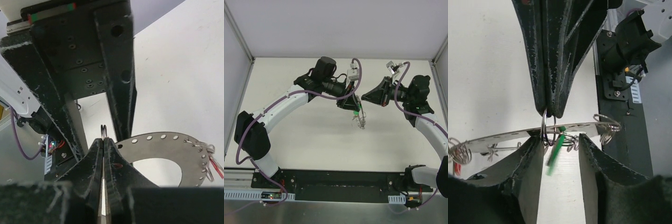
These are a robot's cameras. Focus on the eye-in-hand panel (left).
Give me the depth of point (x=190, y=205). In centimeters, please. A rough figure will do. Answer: roughly 3cm
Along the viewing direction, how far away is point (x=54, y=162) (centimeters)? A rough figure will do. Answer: roughly 62cm
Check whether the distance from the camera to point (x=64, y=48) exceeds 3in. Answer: yep
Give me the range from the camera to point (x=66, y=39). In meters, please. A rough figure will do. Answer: roughly 0.14m
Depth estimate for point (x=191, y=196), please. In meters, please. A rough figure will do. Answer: roughly 0.03m
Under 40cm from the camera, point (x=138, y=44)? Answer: nope
